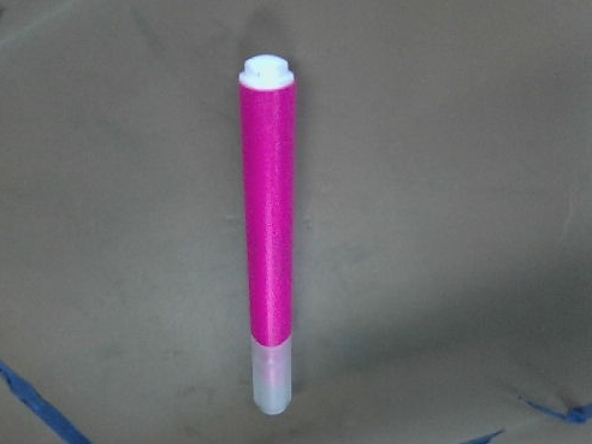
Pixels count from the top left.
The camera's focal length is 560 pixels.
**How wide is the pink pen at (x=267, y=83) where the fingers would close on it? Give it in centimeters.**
It measures about 1.4 cm.

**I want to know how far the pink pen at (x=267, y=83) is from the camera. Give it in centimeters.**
The depth is 14.9 cm.

